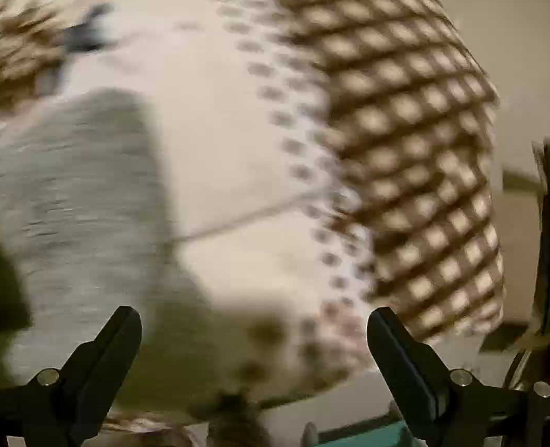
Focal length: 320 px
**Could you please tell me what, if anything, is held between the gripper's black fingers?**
The gripper doesn't appear to be holding anything between its fingers.

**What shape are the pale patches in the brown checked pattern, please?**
They are roughly square or diamond-shaped.

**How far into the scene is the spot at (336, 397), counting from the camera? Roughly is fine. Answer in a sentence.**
The spot at (336, 397) sits 683 millimetres from the camera.

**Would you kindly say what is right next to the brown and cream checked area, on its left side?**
A pale strip with brown spots

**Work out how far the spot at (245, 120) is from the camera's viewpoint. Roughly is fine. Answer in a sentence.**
From where the picture was taken, the spot at (245, 120) is about 202 millimetres away.

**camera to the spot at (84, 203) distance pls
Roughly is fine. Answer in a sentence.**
Looking through the camera, the spot at (84, 203) is about 184 millimetres away.

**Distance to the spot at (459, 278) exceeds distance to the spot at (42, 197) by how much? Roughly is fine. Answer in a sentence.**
The spot at (459, 278) is farther from the camera than the spot at (42, 197) by 47 millimetres.

